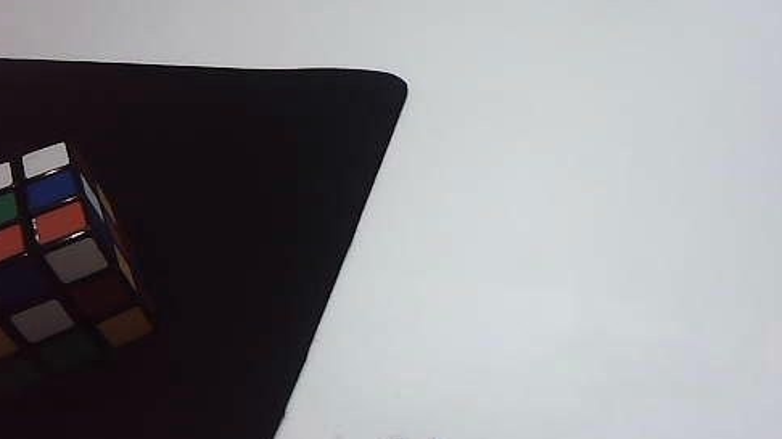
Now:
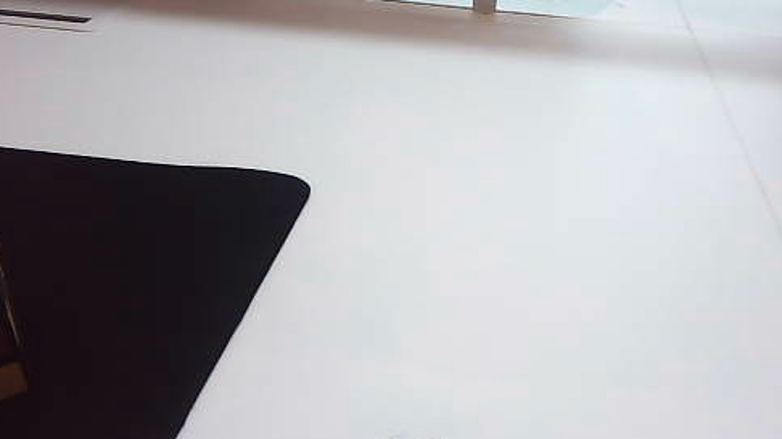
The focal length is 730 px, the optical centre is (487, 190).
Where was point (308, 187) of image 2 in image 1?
[404, 84]
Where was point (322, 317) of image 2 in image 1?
[432, 236]
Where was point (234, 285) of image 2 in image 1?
[339, 205]
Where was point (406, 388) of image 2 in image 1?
[525, 314]
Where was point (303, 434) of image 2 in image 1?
[423, 369]
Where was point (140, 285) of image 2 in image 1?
[247, 209]
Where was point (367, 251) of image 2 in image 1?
[473, 157]
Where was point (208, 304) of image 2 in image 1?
[316, 228]
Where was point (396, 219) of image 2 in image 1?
[501, 116]
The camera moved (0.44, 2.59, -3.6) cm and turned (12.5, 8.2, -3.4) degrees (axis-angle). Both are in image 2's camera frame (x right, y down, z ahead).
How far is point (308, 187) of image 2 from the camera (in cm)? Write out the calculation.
Match in image 1: (404, 84)
Lens distortion: small
Without the rotation = (404, 84) rotated by (-12.5, -8.2, 3.4) degrees = (298, 236)
Parallax in y = 236 − 187 = 49 px
Pixels from centre = 236 − 190 = 46 px
Depth = (focal length × move down − pixels from centre × move ahead) ÷ parallax = (730 × 2.59 − 46 × (-3.6)) ÷ 49 = (1890.7 − (-165.6)) ÷ 49 = 2056.3 ÷ 49 = 42.0 cm
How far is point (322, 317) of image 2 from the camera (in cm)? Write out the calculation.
Match in image 1: (432, 236)
Lens distortion: small
Without the rotation = (432, 236) rotated by (-12.5, -8.2, 3.4) degrees = (313, 397)
Parallax in y = 397 − 317 = 80 px
Pixels from centre = 397 − 190 = 207 px
Depth = (focal length × move down − pixels from centre × move ahead) ÷ parallax = (730 × 2.59 − 207 × (-3.6)) ÷ 80 = (1890.7 − (-745.2)) ÷ 80 = 2635.9 ÷ 80 = 32.9 cm
